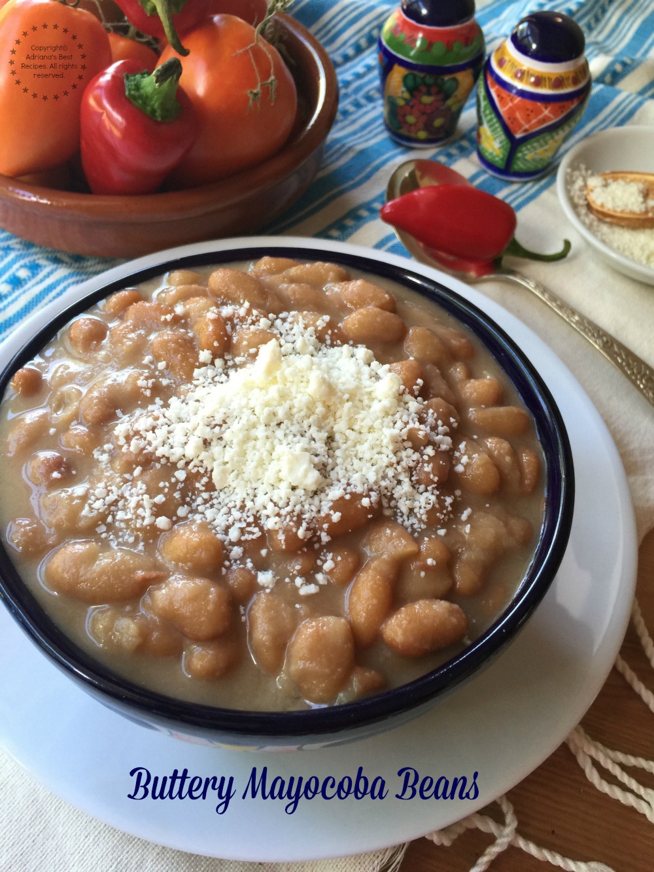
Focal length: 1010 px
**The red chili pepper at (x=462, y=224) or the crumbled cotija cheese at (x=292, y=434): which one is farther away from the camera?**
The red chili pepper

**Along the viewing direction, how far away is the talavera salt shaker at (x=531, y=96)?**
Approximately 35.5 cm

**Need the talavera salt shaker at (x=531, y=96)'s length.**
Approximately 6.2 cm

**Longest visible extent of the red chili pepper at (x=462, y=224)?**
Approximately 6.3 cm

**Is the talavera salt shaker at (x=531, y=96)'s width under 2 cm? Return a boolean.**
False

**the red chili pepper at (x=462, y=224) how wide**
Approximately 2.8 cm

**Along its longest axis, how long is the crumbled cotija cheese at (x=292, y=434)?**
Approximately 7.9 cm

**What's the distance to the green pepper stem at (x=535, y=254) from the camera position?**
Approximately 34.9 cm

